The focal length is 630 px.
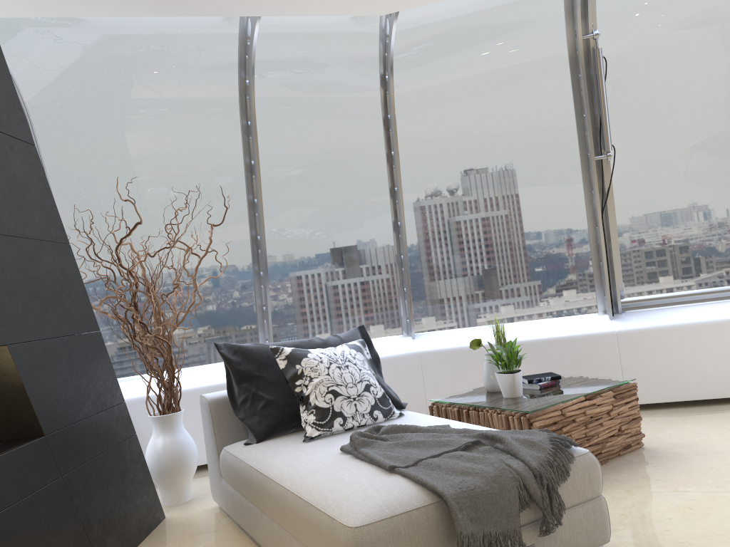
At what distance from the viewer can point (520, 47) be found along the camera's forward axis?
4865 mm

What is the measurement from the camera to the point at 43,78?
14.3 ft

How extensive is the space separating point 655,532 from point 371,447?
1.26 m

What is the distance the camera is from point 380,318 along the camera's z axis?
5.68m

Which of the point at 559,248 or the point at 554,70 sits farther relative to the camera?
the point at 559,248

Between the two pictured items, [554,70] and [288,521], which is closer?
[288,521]

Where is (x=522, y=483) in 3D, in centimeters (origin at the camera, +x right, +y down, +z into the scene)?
(58, 78, 233)

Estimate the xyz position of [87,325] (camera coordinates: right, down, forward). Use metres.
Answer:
(-1.37, 0.25, 3.12)

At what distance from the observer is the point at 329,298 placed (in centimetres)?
549

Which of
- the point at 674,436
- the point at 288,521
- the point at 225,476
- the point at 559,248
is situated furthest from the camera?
the point at 559,248

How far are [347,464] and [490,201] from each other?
3.17m

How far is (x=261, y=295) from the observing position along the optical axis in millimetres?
5263

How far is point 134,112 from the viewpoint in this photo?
4662mm

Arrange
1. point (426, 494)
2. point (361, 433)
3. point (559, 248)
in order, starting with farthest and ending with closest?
point (559, 248), point (361, 433), point (426, 494)

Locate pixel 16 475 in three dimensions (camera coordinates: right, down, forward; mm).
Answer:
(-1326, 770, 2408)

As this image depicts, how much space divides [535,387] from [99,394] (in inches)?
101

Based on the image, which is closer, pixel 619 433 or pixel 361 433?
pixel 361 433

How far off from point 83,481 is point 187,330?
7.66ft

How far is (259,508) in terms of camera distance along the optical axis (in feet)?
9.81

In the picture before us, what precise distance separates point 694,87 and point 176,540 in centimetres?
467

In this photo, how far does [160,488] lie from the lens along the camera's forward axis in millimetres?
3988

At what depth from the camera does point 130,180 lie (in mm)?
4763

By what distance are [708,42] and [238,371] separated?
4.07m
